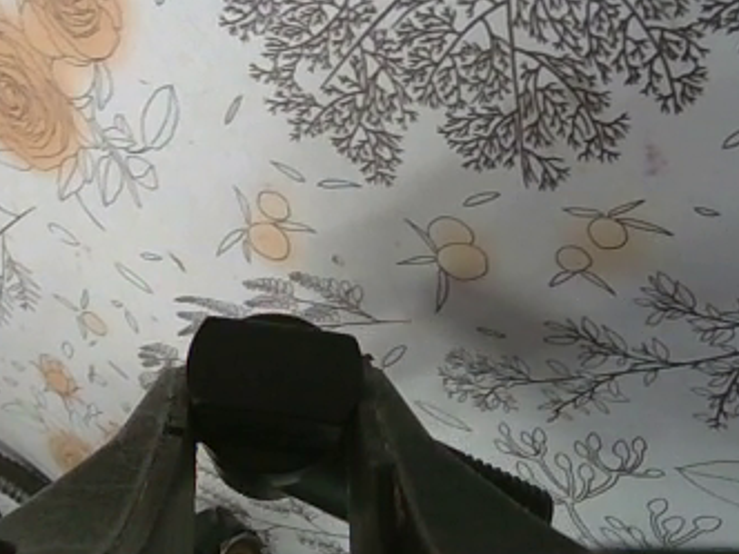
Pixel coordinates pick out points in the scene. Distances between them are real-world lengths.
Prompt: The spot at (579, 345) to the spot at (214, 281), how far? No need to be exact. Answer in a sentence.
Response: A string stretched from the spot at (579, 345) to the spot at (214, 281) would measure 9 cm.

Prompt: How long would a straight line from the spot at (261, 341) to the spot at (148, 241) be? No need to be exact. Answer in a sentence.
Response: Measured point to point, the spot at (261, 341) and the spot at (148, 241) are 10 cm apart.

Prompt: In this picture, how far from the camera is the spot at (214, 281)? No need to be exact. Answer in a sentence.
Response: In this image, the depth of the spot at (214, 281) is roughly 22 cm.

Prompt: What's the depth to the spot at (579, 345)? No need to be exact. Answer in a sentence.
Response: The estimated depth of the spot at (579, 345) from the camera is 17 cm.

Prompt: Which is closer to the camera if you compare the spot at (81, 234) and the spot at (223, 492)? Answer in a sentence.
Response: For the spot at (81, 234) versus the spot at (223, 492), closer to the camera is the spot at (81, 234).

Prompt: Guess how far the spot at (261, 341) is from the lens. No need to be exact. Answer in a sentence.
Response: Looking through the camera, the spot at (261, 341) is about 13 cm away.

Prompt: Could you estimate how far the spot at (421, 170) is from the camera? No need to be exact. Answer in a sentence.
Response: The estimated depth of the spot at (421, 170) from the camera is 17 cm.

